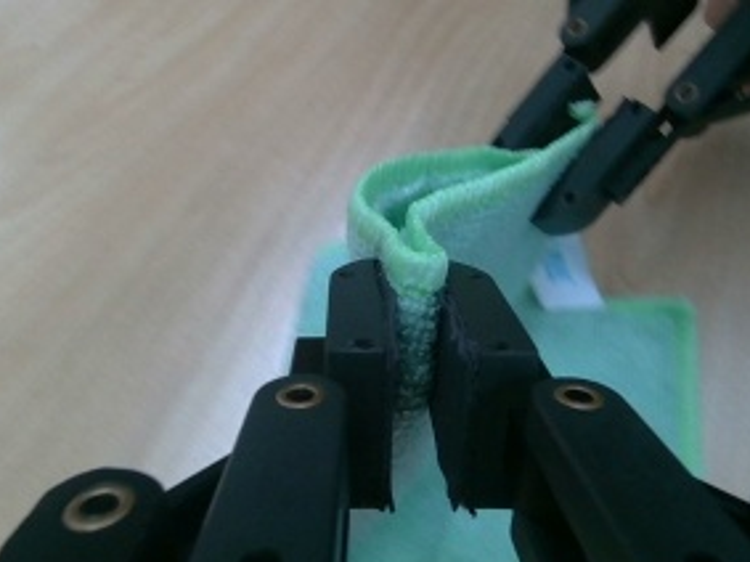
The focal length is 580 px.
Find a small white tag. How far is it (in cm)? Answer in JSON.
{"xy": [565, 287], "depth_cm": 21.0}
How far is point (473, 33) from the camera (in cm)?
28.1
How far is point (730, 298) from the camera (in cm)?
21.8
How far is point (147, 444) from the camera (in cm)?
18.7
